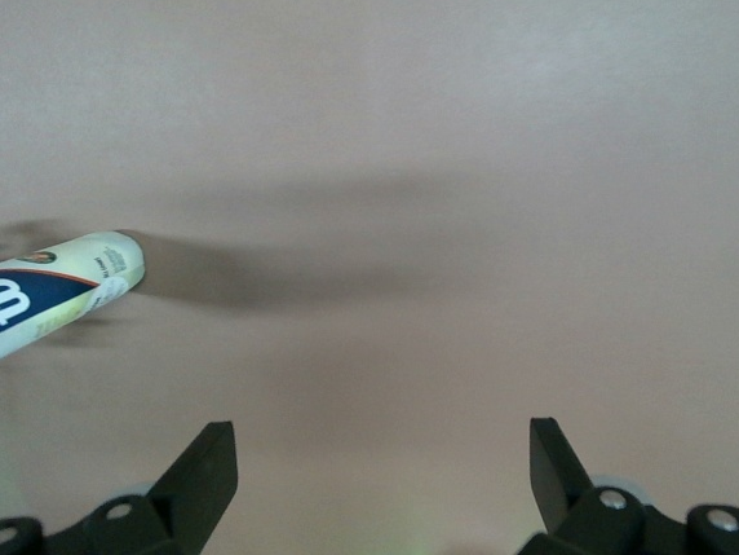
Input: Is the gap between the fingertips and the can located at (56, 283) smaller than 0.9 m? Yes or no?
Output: Yes
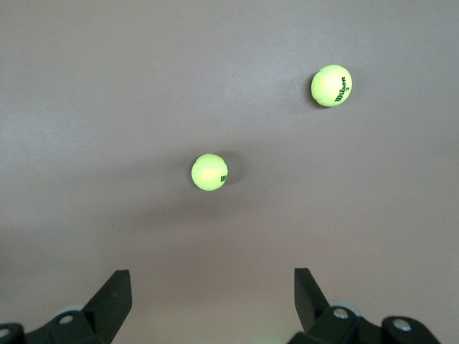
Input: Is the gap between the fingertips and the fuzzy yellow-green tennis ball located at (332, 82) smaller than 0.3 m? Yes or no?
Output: No
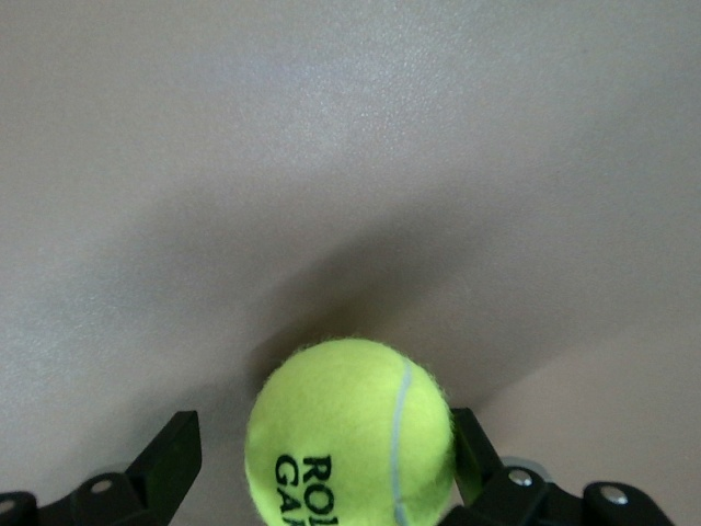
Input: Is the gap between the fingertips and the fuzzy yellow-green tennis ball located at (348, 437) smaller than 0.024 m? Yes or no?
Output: No
